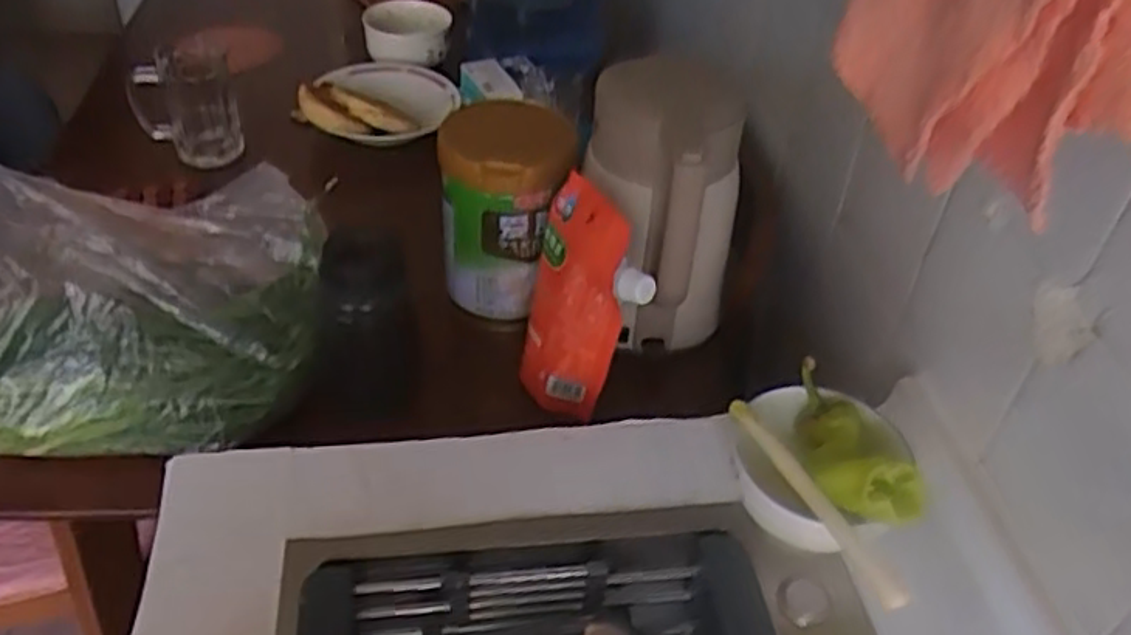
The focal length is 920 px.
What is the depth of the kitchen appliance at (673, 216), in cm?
87.1
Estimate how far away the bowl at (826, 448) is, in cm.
67.5
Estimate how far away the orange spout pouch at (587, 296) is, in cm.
78.0
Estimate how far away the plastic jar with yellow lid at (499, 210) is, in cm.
91.3
